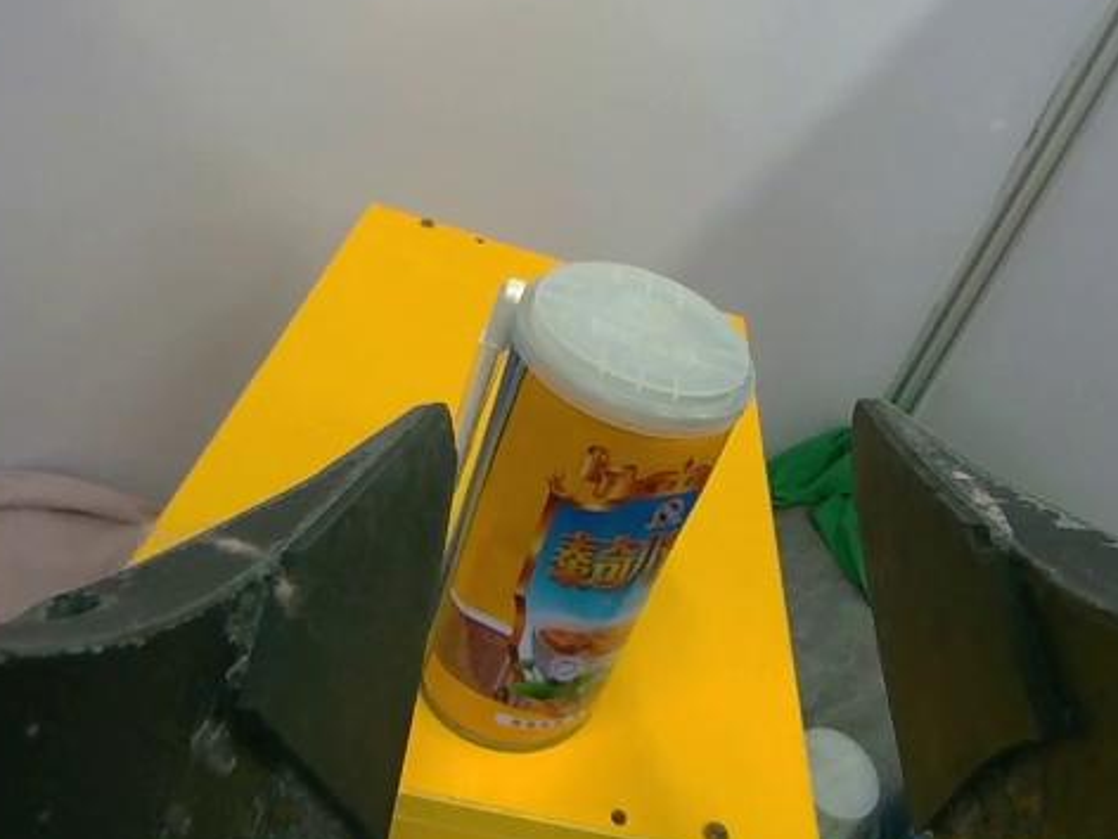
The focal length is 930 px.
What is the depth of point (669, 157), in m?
0.733
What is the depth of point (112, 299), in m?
0.611
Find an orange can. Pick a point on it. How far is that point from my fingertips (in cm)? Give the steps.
Where the fingertips would meet: at (648, 421), depth ≈ 14.9 cm
Orange can: at (619, 396), depth ≈ 22.4 cm
Ahead = object depth - fingertip depth = 22.4 - 14.9 = 7.5 cm
Right of the fingertips ≈ -0.8 cm
Down from the fingertips ≈ 0.4 cm
Straight-line distance = √(ahead² + right² + down²) = √(7.5² + (-0.8)² + 0.4²) = 7.6 cm
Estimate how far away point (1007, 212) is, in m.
0.953
